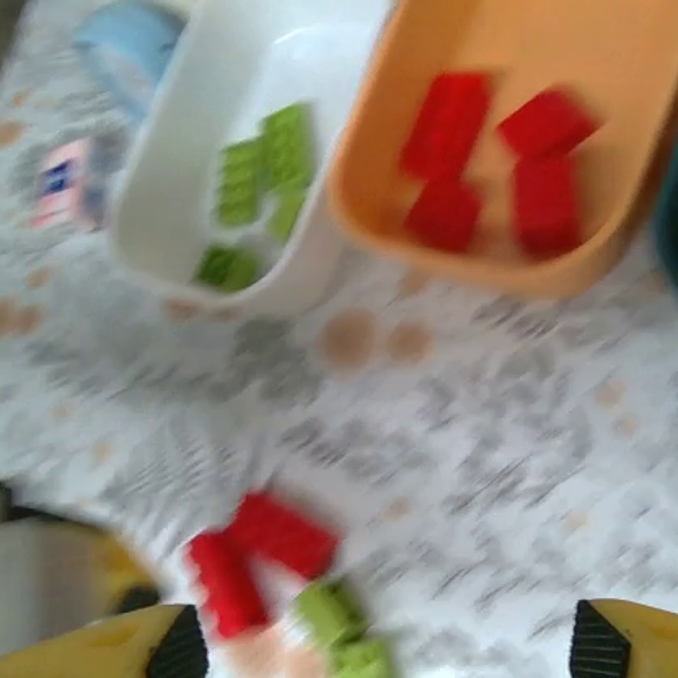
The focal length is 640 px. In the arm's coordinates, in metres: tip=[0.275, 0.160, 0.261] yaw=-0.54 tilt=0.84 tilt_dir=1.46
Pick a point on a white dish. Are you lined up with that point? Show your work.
White dish: at (165, 180)
Where the gripper would land if it went straight down: (599, 598)
Offset right in the picture ≈ -0.257 m
Offset up in the picture ≈ 0.288 m
Picture right, in the arm's axes = (cos(yaw), sin(yaw)) = (cos(-0.54), sin(-0.54)) = (0.858, -0.514)
Picture up, in the arm's axes = (-sin(yaw), cos(yaw)) = (0.514, 0.858)
Move = offset right * picture right + offset up * picture up = -0.257 * (0.858, -0.514) + 0.288 * (0.514, 0.858) = (-0.072, 0.379) m
Target = tip + move = (0.275, 0.160) + (-0.072, 0.379) = (0.203, 0.539) m
Distance to move = sqrt((-0.072)^2 + 0.379^2) = 0.386 m
Lined up (within 0.02 m)? 0.386 >= 0.02, so no
